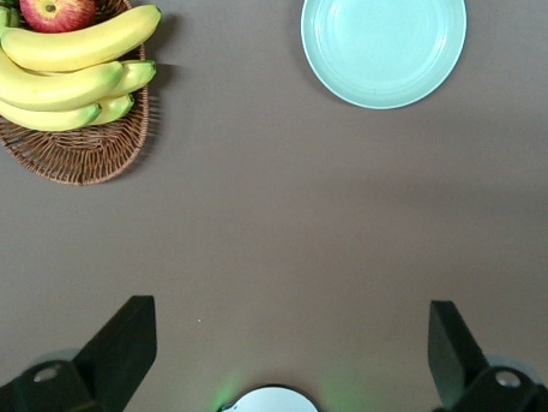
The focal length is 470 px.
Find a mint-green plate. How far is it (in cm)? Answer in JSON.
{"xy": [385, 23], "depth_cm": 57.5}
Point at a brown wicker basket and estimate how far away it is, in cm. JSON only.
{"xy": [68, 159], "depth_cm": 60.8}
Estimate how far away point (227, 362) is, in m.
0.701
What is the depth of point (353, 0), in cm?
56.8
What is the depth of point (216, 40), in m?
0.587
